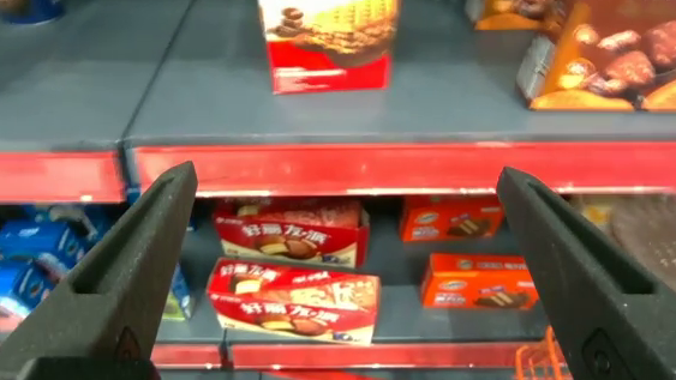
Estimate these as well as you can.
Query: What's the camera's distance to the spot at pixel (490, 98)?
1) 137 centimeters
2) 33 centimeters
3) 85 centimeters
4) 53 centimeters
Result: 2)
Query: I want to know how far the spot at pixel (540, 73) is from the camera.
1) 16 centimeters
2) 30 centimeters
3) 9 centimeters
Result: 2)
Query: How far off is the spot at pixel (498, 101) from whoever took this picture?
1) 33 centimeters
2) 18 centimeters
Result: 1)
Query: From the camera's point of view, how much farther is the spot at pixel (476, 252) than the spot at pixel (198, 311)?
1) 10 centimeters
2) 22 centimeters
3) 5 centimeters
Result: 1)
